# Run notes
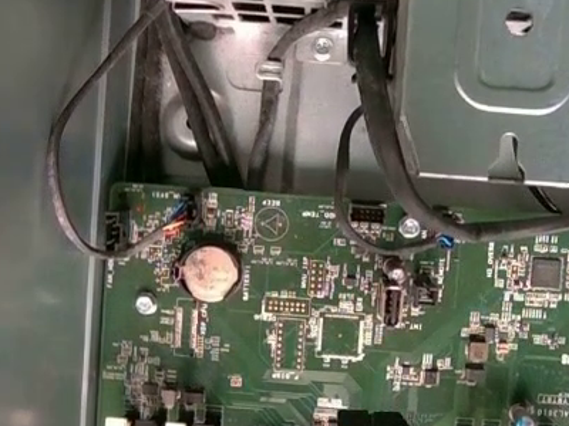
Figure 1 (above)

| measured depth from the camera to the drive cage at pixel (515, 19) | 11.6 cm |
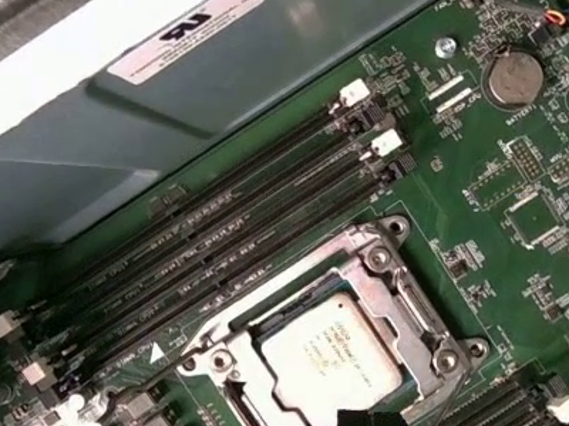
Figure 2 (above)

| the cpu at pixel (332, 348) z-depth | 20.5 cm |
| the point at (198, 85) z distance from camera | 13.6 cm |
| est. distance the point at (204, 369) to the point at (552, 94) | 16.7 cm |
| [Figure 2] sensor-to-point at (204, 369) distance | 21.6 cm |
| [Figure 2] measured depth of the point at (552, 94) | 20.2 cm |
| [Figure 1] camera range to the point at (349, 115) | 21.6 cm |
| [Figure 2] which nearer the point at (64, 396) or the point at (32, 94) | the point at (32, 94) |
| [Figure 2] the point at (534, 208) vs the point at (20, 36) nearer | the point at (20, 36) |
